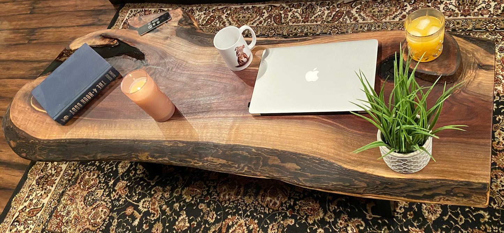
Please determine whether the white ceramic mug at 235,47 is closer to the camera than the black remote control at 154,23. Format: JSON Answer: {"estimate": true}
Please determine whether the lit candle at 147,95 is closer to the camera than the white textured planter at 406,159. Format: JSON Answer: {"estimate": false}
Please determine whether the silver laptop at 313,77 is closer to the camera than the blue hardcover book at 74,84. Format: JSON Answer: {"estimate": true}
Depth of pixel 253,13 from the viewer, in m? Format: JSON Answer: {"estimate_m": 2.096}
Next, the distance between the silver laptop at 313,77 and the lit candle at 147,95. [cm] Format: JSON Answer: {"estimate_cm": 42.4}
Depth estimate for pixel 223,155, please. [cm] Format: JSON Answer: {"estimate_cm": 116.2}
